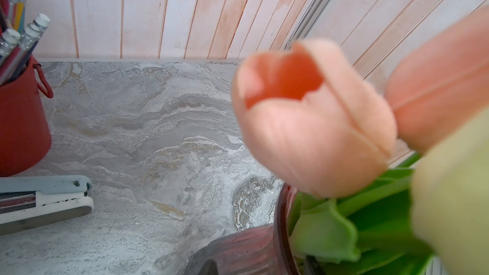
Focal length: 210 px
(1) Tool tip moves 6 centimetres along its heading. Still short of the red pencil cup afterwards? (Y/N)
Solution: Y
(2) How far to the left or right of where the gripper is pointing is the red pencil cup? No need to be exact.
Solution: 24 centimetres left
